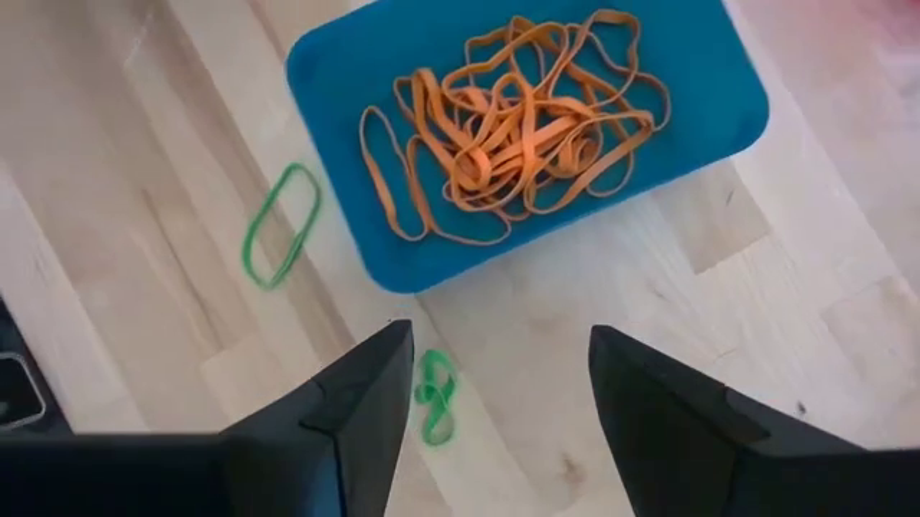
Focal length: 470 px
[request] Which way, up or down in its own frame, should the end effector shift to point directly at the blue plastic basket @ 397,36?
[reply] up
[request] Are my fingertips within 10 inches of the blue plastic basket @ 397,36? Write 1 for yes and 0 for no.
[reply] 1
